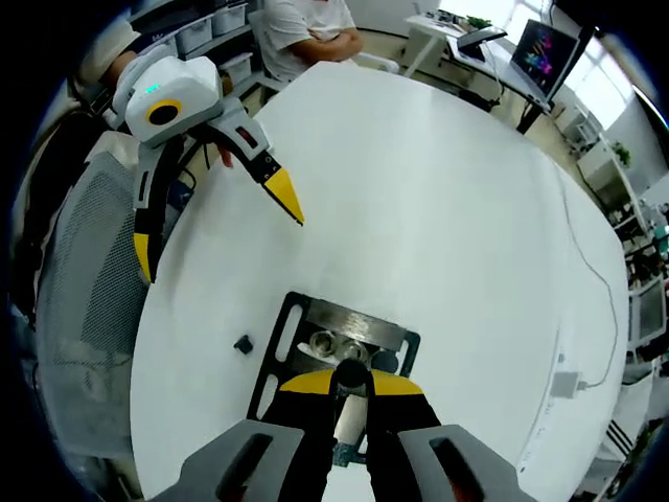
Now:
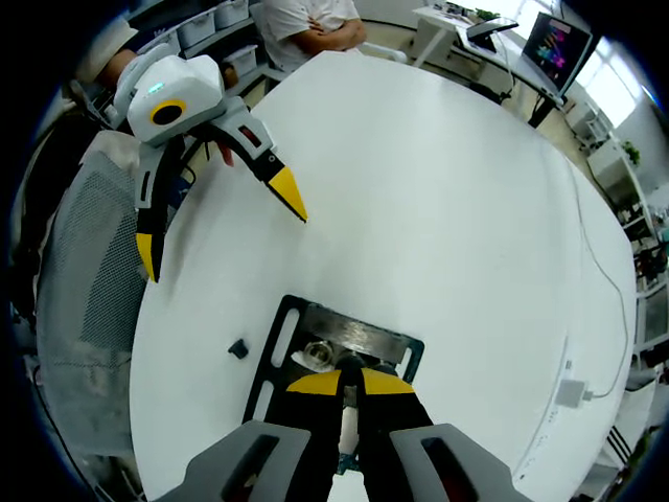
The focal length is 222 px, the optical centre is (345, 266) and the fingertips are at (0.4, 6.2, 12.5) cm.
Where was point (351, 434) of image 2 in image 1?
[354, 423]
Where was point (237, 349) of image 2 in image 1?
[243, 344]
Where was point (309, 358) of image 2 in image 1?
[314, 348]
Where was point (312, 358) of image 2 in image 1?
[316, 348]
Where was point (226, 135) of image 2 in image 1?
[223, 136]
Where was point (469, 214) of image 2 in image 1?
[459, 215]
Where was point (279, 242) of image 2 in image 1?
[279, 243]
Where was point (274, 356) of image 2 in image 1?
[278, 350]
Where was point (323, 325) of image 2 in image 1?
[327, 317]
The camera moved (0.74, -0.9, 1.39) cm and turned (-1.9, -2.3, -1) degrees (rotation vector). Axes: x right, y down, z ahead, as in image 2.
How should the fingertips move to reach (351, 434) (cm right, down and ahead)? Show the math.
Match in image 1: (354, 423)
Lens distortion: too large to triangulate
Depth ≈ 14.6 cm
Right of the camera ≈ 0.5 cm
Down from the camera ≈ 14.0 cm
Offset = (right, down, depth) − fingertips = (0.5, 14.0, 14.6) − (0.4, 6.2, 12.5) = (0.1, 7.8, 2.1) cm
Between the fingers? no
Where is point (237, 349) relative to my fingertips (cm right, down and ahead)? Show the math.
Match in image 1: (243, 344)
Lens distortion: too large to triangulate
Depth ≈ 17.4 cm
Right of the camera ≈ -9.8 cm
Down from the camera ≈ 7.5 cm
Offset = (right, down, depth) − fingertips = (-9.8, 7.5, 17.4) − (0.4, 6.2, 12.5) = (-10.2, 1.3, 4.9) cm
Between the fingers? no
